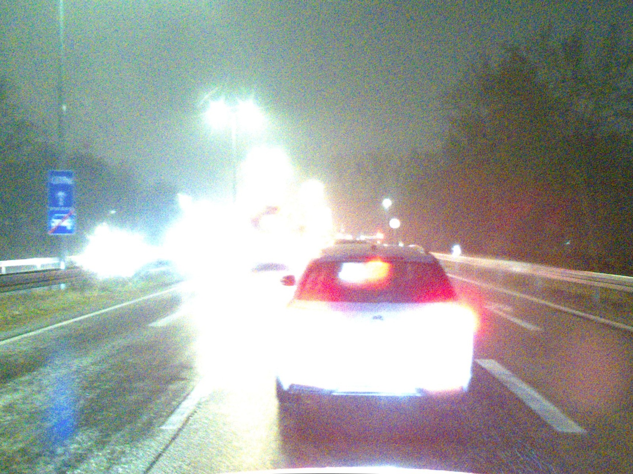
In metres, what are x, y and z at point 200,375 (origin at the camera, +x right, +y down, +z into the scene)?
(-1.32, 1.51, 7.28)

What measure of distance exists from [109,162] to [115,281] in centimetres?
426

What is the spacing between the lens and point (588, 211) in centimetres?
2610

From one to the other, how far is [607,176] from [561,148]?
205 centimetres

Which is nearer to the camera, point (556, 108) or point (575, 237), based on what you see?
point (556, 108)

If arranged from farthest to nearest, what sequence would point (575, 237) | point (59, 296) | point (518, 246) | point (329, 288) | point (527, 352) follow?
1. point (518, 246)
2. point (575, 237)
3. point (59, 296)
4. point (527, 352)
5. point (329, 288)

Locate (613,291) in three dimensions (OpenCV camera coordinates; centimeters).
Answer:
(758, 133, 1624)

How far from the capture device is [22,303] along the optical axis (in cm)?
1308

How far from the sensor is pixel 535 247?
29314 mm

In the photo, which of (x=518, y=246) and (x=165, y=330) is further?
(x=518, y=246)

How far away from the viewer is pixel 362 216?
514 centimetres

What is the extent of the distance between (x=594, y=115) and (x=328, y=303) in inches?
899

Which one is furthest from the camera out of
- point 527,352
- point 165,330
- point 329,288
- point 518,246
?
point 518,246

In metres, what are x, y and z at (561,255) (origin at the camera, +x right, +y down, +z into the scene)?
(10.71, 0.79, 27.90)

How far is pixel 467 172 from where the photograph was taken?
120 ft

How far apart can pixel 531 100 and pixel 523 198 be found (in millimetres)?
12420

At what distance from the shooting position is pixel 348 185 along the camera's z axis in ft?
16.6

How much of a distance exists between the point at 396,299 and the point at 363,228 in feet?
1.99

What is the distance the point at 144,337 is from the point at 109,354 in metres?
1.45

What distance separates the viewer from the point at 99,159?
52.2 feet

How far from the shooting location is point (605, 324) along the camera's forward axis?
1170 cm

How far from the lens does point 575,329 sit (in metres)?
11.0

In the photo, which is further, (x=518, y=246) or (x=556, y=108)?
(x=518, y=246)
